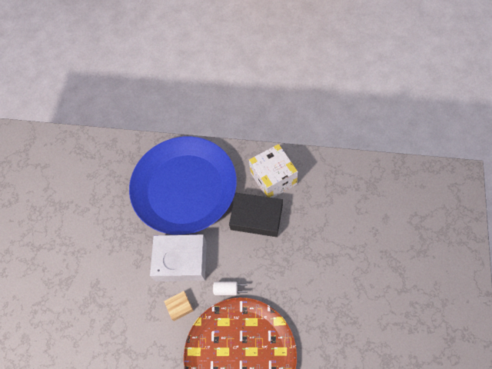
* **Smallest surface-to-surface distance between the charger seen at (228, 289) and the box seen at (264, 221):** 103 mm
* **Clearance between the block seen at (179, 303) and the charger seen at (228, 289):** 47 mm
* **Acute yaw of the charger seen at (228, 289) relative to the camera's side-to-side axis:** 1 deg
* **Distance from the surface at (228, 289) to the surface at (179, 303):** 94 mm
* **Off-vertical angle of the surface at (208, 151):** 52 deg
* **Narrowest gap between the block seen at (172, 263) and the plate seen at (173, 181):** 6 mm
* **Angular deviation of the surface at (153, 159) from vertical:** 52 deg
